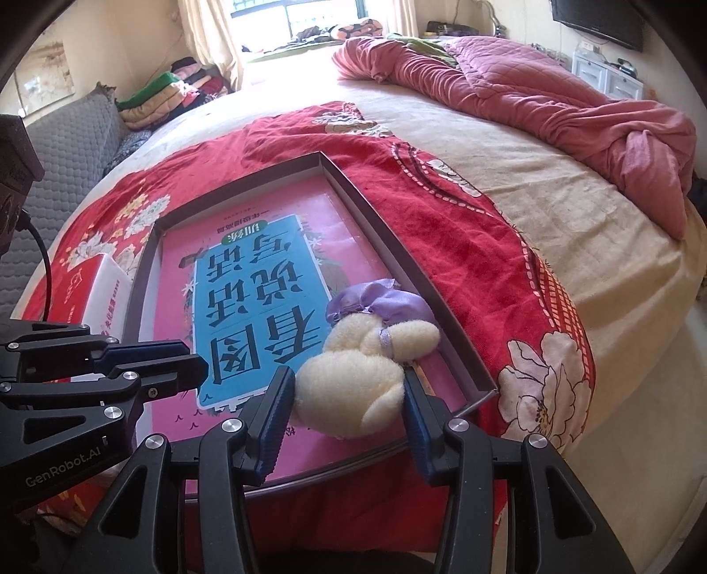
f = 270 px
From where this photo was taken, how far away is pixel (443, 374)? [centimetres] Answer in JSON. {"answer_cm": 15.2}
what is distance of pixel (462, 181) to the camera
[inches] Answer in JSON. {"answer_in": 9.8}
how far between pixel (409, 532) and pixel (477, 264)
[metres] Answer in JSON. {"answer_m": 0.190}
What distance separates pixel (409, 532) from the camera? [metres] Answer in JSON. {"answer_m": 0.111}
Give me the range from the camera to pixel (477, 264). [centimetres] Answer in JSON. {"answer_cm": 19.1}
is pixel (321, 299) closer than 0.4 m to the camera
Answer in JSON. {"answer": true}
